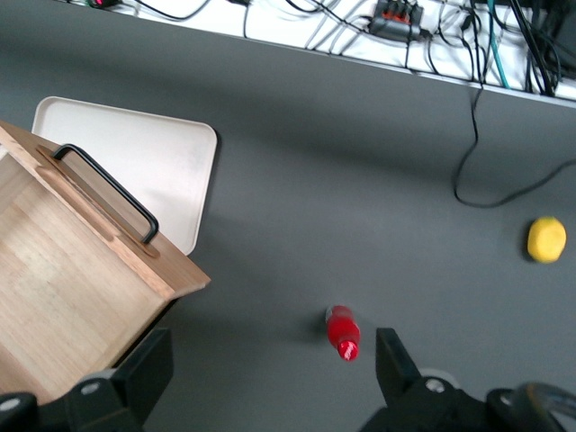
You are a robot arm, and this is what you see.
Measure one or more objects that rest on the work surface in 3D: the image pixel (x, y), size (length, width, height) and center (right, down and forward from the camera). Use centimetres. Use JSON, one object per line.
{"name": "red bottle", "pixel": [343, 332], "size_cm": [4.5, 3.9, 19.1], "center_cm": [8.8, 18.2, 57.1]}

